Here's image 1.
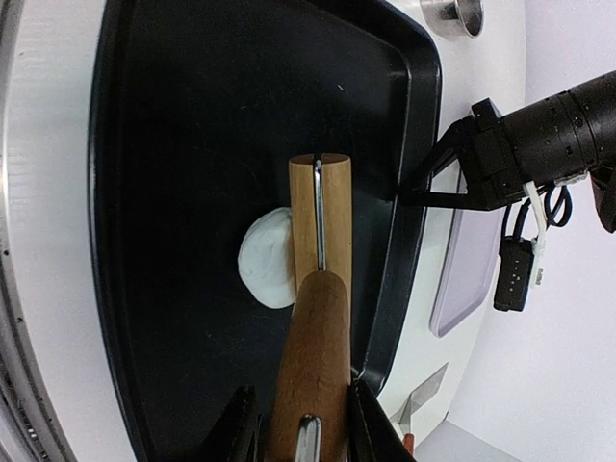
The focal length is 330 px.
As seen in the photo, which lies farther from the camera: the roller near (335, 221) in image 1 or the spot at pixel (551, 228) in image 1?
The spot at pixel (551, 228) in image 1 sits farther back.
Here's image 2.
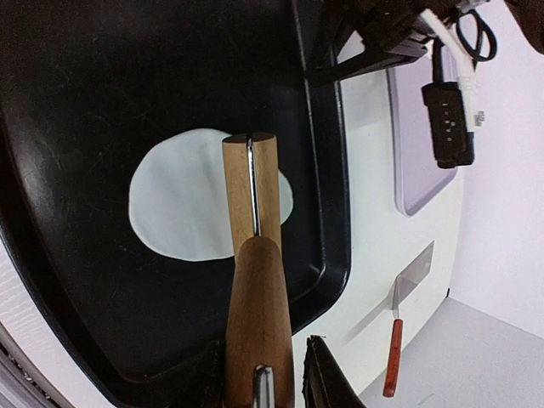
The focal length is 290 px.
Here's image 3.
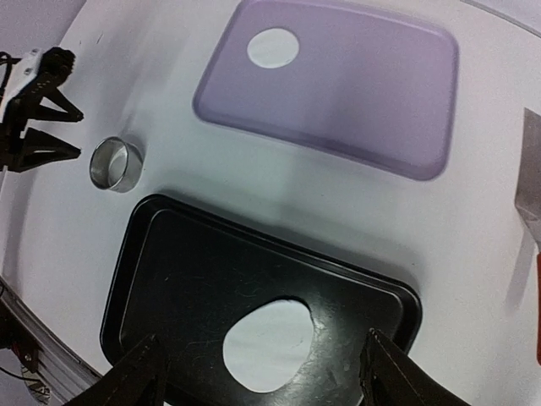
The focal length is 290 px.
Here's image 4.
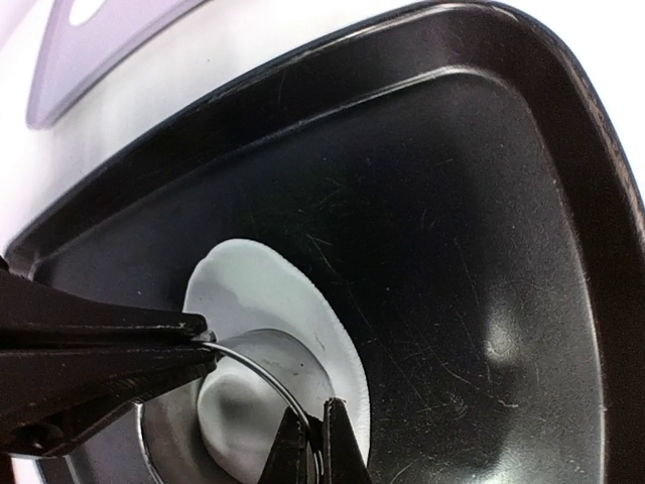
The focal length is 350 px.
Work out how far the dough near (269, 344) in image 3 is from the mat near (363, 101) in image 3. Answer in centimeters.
About 28.9 cm.
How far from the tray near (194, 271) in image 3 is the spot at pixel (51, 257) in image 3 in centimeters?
The distance is about 27.7 cm.
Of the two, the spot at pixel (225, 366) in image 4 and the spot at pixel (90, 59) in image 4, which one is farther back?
The spot at pixel (90, 59) in image 4 is deeper.
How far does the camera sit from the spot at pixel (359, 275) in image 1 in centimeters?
It's roughly 26.3 cm from the lens.
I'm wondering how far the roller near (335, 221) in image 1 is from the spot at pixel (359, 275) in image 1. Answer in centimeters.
Estimated: 12.5 cm.
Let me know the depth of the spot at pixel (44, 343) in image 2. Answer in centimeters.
It's roughly 14.4 cm from the lens.
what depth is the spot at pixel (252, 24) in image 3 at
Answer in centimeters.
The depth is 35.0 cm.
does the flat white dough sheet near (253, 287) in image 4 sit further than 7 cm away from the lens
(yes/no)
yes
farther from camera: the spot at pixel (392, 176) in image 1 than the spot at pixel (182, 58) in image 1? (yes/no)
yes
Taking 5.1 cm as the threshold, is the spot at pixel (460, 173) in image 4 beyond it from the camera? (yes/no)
yes
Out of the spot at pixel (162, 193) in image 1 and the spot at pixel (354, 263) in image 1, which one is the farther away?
I think the spot at pixel (354, 263) in image 1.
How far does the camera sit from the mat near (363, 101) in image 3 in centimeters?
It's roughly 30.3 cm from the lens.
